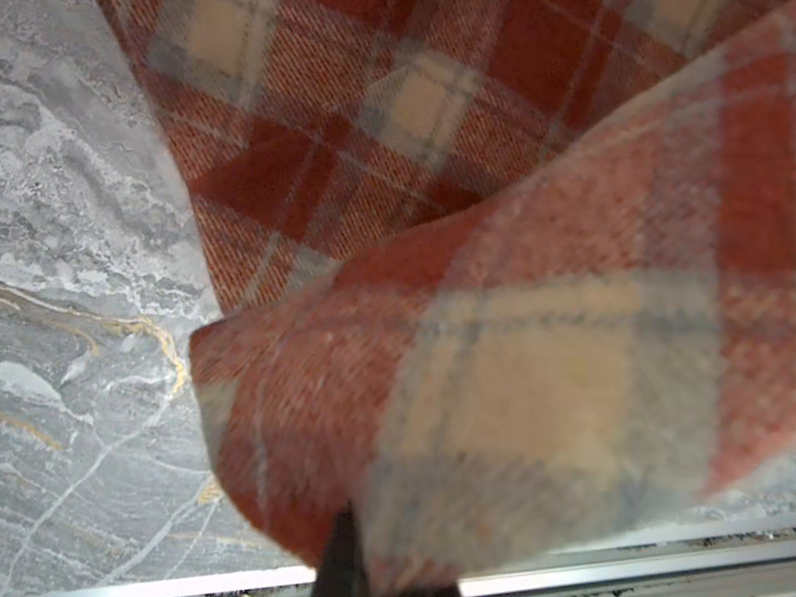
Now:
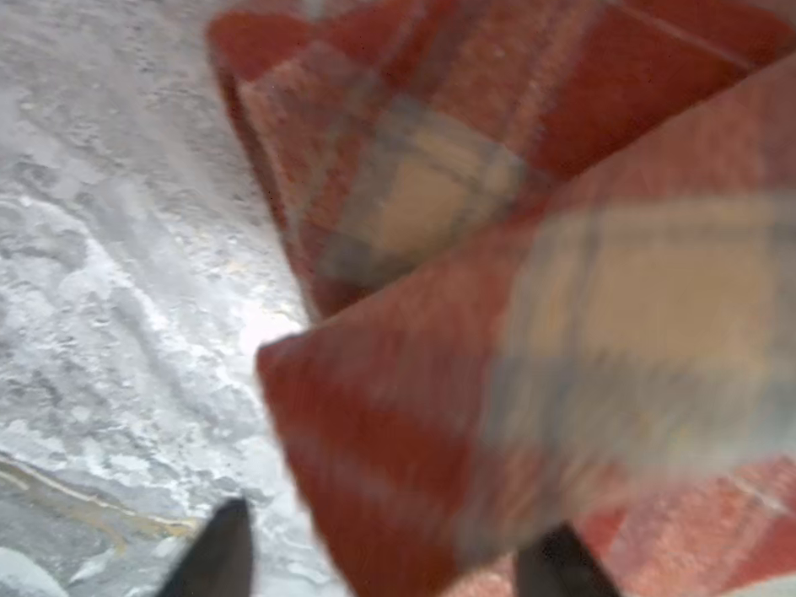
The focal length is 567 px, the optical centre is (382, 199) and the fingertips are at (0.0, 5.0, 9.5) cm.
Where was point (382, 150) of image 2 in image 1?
out of view
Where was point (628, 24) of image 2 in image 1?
out of view
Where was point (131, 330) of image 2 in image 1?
[80, 171]
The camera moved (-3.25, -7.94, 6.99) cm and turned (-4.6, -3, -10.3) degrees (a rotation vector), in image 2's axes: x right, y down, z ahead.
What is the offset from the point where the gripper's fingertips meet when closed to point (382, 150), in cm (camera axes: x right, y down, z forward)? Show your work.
Match in image 1: out of view, so can't triangulate
Estimated depth ≈ 10.4 cm
Right of the camera = (x − centre x) × depth ÷ focal length = (382 − 382) × 10.4 ÷ 567 = 0.0 cm
Down from the camera = (y − centre y) × depth ÷ focal length = (150 − 199) × 10.4 ÷ 567 = -0.9 cm
Offset = (right, down, depth) − fingertips = (0.0, -0.9, 10.4) − (0.0, 5.0, 9.5) = (0.0, -5.9, 0.9) cm
Would the fingertips close on that exact spot? no
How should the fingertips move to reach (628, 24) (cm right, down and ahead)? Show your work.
Match in image 1: out of view, so can't triangulate
Estimated depth ≈ 10.7 cm
Right of the camera ≈ 4.7 cm
Down from the camera ≈ -3.1 cm
Offset = (right, down, depth) − fingertips = (4.7, -3.1, 10.7) − (0.0, 5.0, 9.5) = (4.7, -8.1, 1.2) cm
Would the fingertips close on that exact spot? no
